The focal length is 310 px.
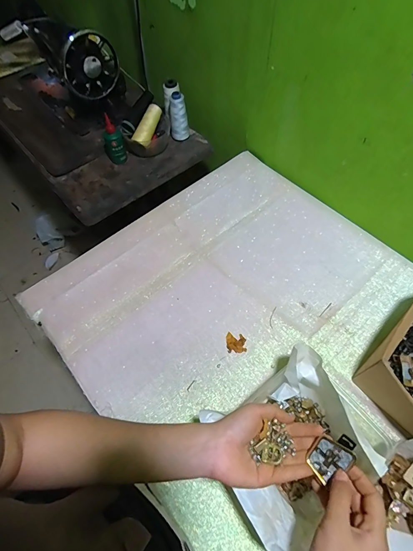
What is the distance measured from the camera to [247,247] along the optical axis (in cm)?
63.9

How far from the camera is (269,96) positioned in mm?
635

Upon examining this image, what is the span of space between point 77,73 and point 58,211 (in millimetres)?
803

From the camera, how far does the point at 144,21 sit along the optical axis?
74.8 centimetres

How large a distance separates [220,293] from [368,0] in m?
0.476

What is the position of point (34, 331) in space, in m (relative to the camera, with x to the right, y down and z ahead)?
(-0.709, 0.229, 1.293)

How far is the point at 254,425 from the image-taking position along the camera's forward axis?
13.69 inches

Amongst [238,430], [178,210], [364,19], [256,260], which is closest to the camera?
[238,430]

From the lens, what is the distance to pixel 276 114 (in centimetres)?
64.8

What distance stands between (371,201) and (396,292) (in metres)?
0.180

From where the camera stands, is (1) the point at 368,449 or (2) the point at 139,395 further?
(2) the point at 139,395

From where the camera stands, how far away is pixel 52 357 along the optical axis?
1.258 metres

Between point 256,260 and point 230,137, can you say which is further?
point 230,137

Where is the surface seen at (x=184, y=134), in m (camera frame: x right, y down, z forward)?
(-0.057, -0.360, 0.801)

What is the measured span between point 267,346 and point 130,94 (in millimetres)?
775

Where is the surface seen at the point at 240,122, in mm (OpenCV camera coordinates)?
(80, -364, 750)

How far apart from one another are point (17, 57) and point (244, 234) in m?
0.927

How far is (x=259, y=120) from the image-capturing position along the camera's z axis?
69.5 cm

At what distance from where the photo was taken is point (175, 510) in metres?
0.426

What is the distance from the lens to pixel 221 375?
0.517 metres

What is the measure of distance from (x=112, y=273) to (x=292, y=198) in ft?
1.371

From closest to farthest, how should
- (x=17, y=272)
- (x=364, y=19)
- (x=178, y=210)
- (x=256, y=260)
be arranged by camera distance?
(x=364, y=19) < (x=256, y=260) < (x=178, y=210) < (x=17, y=272)

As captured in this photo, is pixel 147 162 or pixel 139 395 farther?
pixel 147 162
